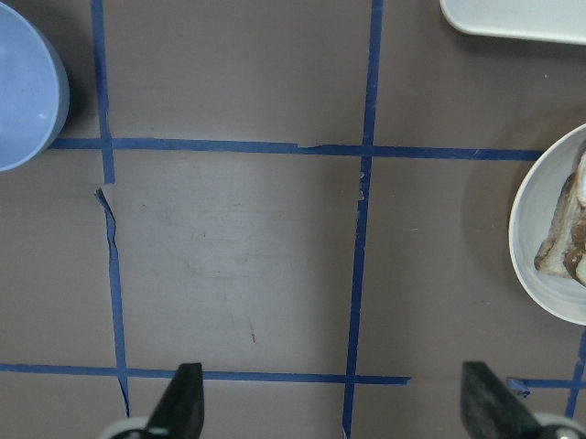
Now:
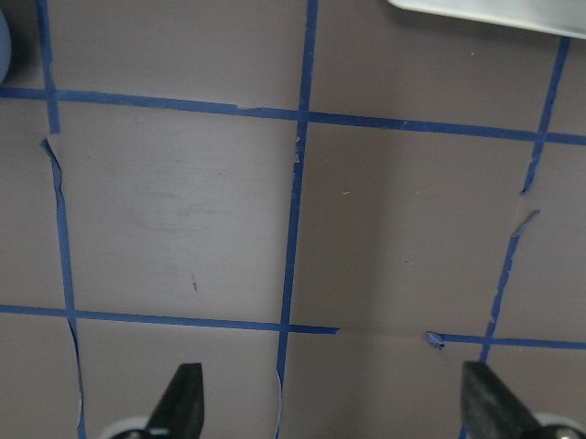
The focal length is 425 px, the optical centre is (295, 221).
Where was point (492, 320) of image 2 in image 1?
[579, 362]
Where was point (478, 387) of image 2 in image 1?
on the gripper
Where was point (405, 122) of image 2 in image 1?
[476, 151]
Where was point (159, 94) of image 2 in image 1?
[217, 137]
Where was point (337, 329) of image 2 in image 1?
[408, 379]
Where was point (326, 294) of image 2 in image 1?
[396, 341]
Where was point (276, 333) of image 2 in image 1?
[342, 385]
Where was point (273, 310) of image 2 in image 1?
[338, 360]
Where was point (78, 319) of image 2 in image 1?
[129, 378]
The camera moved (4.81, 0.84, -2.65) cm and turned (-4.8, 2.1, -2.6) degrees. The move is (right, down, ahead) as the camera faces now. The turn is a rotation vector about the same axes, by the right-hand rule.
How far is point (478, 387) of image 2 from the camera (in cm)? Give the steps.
Same point in image 1: it moves with the camera, so can't triangulate
Depth ≈ 13.1 cm
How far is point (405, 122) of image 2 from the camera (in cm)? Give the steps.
Same point in image 1: (476, 151)
Lens distortion: small
Corrected for the turn = (476, 151) rotated by (4.8, -2.1, 2.6) degrees = (464, 123)
Parallax in x = 464 - 405 = 59 px
Pixels from centre = 464 - 295 = 169 px
Depth = (focal length × move right - pixels from centre × move ahead) / parallax = (425 × 4.81 - 169 × (-2.65)) / 59 = (2044.25 - (-447.85)) / 59 = 2492.1 / 59 = 42.2 cm
